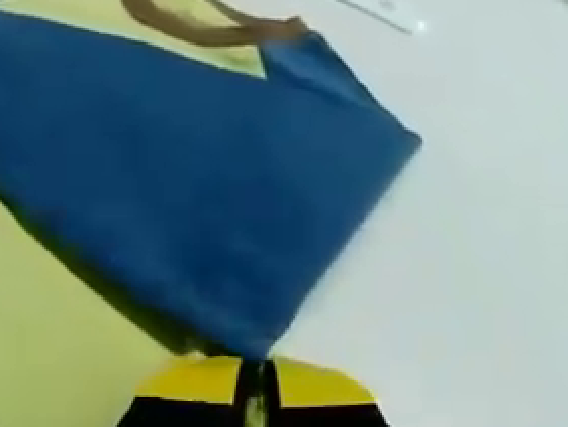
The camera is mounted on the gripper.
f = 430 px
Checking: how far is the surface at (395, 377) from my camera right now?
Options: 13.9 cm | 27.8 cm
13.9 cm

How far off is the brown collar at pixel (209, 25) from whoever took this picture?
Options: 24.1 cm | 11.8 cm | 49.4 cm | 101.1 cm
24.1 cm

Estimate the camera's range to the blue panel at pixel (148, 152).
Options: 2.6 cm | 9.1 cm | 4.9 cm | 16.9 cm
16.9 cm

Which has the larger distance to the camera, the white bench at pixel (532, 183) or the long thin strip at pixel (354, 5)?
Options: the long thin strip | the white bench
the long thin strip

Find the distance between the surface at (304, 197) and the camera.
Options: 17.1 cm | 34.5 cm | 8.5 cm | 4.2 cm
17.1 cm

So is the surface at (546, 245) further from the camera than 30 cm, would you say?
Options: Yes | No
No

